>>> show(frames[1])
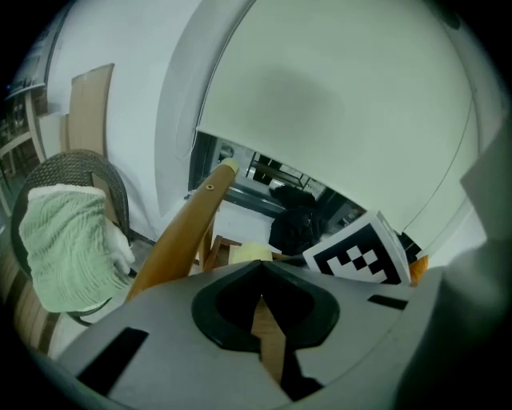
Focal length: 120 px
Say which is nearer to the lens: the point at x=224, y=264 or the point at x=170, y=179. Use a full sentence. In the comparison between the point at x=224, y=264 and the point at x=170, y=179, the closer to the camera is the point at x=224, y=264.
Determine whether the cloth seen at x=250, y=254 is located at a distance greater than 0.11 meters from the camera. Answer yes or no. yes
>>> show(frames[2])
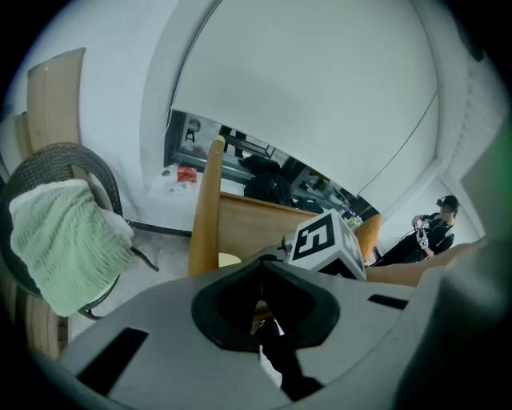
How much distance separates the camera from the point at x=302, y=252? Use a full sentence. From the look of it, the point at x=302, y=252 is 0.119 meters from the camera.
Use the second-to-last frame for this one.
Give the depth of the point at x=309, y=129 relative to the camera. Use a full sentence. The point at x=309, y=129 lies at roughly 0.408 meters from the camera.
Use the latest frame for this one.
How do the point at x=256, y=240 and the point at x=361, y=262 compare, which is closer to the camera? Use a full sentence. Measured from the camera, the closer of the point at x=256, y=240 and the point at x=361, y=262 is the point at x=361, y=262.
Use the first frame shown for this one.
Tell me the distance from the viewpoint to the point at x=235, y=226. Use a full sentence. From the lens, the point at x=235, y=226 is about 0.614 meters away.
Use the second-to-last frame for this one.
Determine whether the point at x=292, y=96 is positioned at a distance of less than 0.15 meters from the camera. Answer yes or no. no
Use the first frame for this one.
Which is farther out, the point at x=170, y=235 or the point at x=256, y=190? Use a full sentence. Between the point at x=170, y=235 and the point at x=256, y=190, the greater distance from the camera belongs to the point at x=256, y=190.
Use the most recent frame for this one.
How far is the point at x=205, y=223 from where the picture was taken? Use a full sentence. The scene depth at the point at x=205, y=223 is 0.127 meters.
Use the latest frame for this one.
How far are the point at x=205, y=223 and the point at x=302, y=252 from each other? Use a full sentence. The segment joining the point at x=205, y=223 and the point at x=302, y=252 has a length of 0.110 meters.
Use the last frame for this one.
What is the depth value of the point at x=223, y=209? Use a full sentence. The distance from the camera to the point at x=223, y=209 comes out to 0.301 meters.
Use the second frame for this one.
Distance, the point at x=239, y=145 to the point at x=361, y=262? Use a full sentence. The 3D distance between the point at x=239, y=145 and the point at x=361, y=262 comes to 1.471 meters.
